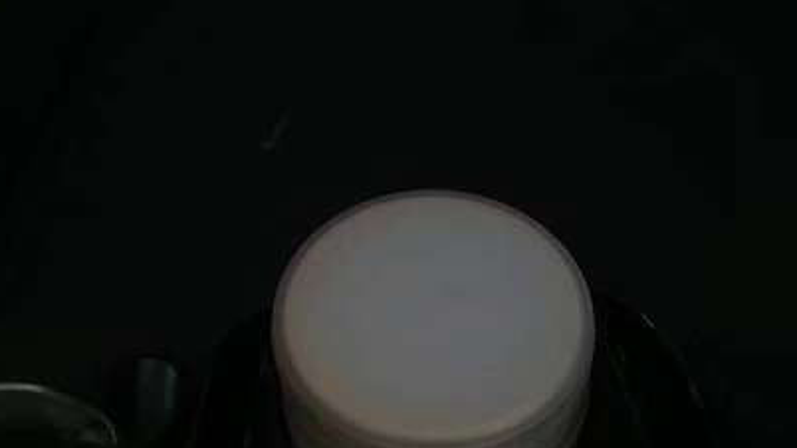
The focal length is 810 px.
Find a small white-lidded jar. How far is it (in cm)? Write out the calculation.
Position in the image: (431, 337)
Edges: (288, 419), (581, 419)
Apparent size = 581 - 288 = 293 px
Actual size ≈ 2.9 cm
Distance = focal length · actual size / apparent size = 810 · 2.9 / 293 = 8.0 cm
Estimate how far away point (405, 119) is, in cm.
64.9
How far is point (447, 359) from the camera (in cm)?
8.0
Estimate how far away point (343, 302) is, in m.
0.085
